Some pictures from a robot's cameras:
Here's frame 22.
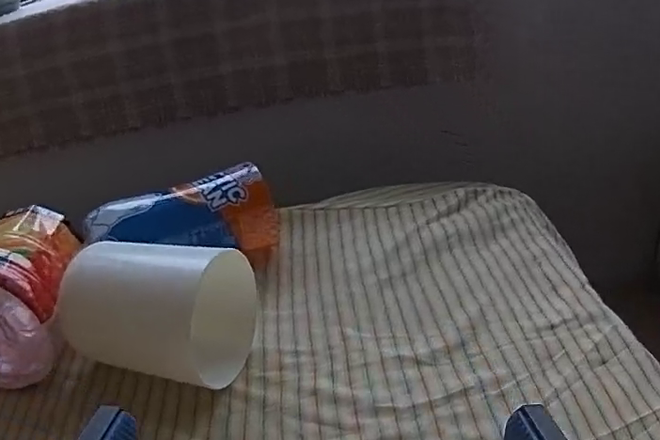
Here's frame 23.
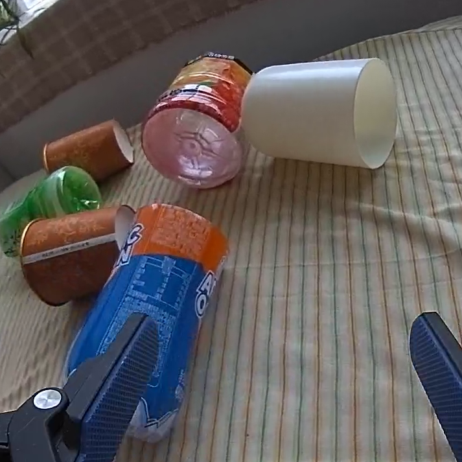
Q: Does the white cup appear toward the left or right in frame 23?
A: Right
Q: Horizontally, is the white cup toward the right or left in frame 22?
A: Left
